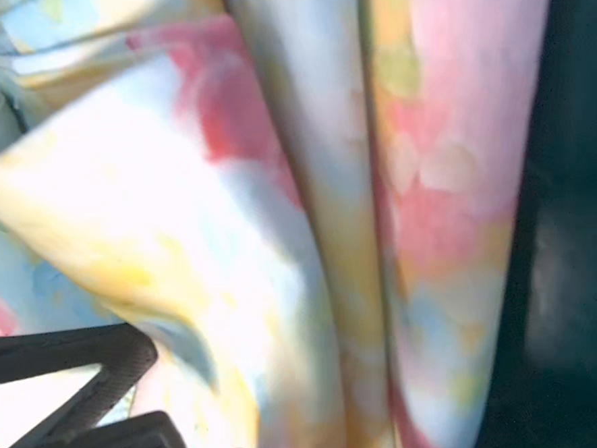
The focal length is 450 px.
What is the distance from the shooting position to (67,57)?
3.80 inches

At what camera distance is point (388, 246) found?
75mm

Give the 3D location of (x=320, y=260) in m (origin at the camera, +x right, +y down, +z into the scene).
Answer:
(0.004, 0.006, 0.079)

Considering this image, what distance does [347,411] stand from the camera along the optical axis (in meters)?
0.085

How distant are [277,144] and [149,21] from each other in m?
0.031

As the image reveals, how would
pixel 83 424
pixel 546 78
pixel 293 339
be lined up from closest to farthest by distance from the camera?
pixel 546 78 → pixel 293 339 → pixel 83 424

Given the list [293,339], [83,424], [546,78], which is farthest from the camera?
[83,424]

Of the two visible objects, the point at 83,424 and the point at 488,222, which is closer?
the point at 488,222

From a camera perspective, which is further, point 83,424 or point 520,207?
point 83,424

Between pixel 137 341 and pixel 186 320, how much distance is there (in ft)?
0.101

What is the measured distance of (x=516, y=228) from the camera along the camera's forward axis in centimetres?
6.7

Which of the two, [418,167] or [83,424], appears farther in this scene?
[83,424]

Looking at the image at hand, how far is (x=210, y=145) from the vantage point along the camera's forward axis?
76mm

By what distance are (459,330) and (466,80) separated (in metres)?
0.036

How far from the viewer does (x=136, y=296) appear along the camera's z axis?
4.70 inches

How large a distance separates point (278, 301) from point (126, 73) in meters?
0.044

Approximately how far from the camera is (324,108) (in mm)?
71

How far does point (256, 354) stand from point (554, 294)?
53mm

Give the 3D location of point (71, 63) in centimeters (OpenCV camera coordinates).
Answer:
(-4.5, -3.0, 9.6)

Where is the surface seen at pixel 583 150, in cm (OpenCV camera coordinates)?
(3.9, -0.9, 5.8)

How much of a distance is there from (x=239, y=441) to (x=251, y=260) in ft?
0.188

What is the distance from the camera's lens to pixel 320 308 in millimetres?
79

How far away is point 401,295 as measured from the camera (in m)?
0.075
